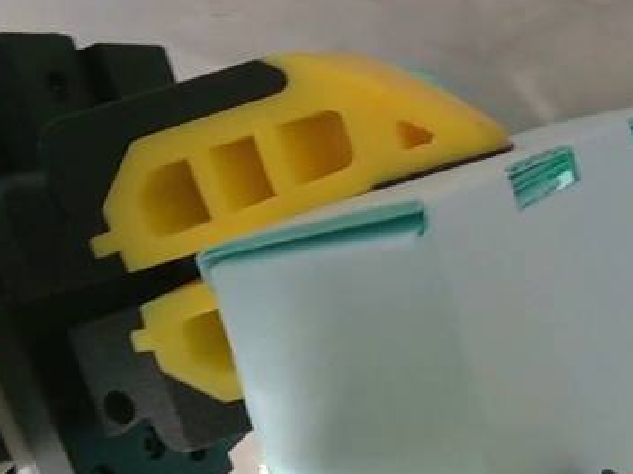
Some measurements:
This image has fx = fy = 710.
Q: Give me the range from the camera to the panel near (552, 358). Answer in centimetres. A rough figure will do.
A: Maybe 9 cm.
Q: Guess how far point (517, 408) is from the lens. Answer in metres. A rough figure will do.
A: Maybe 0.08 m.
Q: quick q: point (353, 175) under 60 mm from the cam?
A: No.
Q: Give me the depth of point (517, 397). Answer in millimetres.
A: Maybe 79 mm.
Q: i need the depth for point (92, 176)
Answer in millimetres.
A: Point (92, 176) sits about 115 mm away.
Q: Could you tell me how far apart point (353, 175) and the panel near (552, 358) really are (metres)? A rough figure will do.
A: About 0.04 m.
